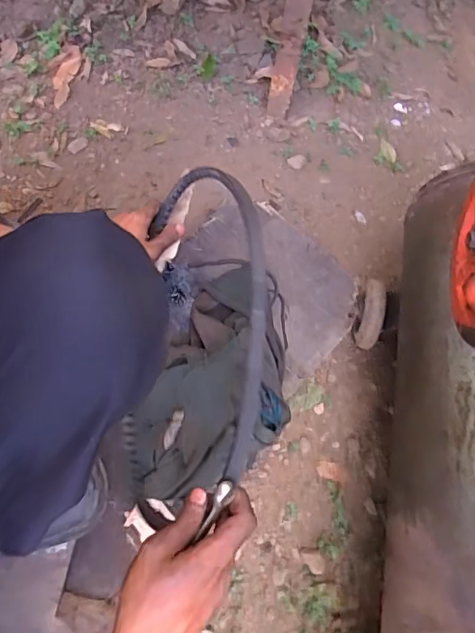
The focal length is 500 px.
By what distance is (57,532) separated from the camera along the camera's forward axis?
565mm

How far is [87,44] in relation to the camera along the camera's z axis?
34.64 inches

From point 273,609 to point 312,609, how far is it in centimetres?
4.6

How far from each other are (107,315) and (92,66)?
0.82m

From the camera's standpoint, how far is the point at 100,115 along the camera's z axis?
0.84m

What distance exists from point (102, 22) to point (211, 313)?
66.8cm

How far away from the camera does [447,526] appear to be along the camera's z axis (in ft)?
1.45

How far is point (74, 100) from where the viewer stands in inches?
33.13

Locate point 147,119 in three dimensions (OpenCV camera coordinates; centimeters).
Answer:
(-16.5, -36.4, 84.9)

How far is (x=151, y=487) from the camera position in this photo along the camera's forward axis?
62.6 centimetres

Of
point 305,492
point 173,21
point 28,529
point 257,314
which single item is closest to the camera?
point 28,529

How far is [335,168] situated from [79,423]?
70.9 cm

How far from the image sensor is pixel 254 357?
43.0cm

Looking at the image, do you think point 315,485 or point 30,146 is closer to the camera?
point 315,485

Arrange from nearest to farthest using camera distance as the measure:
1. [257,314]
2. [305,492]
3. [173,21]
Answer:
[257,314] < [305,492] < [173,21]

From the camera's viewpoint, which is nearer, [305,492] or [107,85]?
[305,492]

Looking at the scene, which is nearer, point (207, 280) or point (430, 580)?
point (430, 580)

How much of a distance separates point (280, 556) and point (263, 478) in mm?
81

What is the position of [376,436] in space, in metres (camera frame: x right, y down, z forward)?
(0.179, 0.144, 0.725)

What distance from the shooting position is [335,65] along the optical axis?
895mm

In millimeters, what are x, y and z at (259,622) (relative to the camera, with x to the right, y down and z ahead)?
(19, 326, 650)

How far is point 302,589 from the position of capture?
2.141 feet

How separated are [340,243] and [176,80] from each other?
17.11 inches
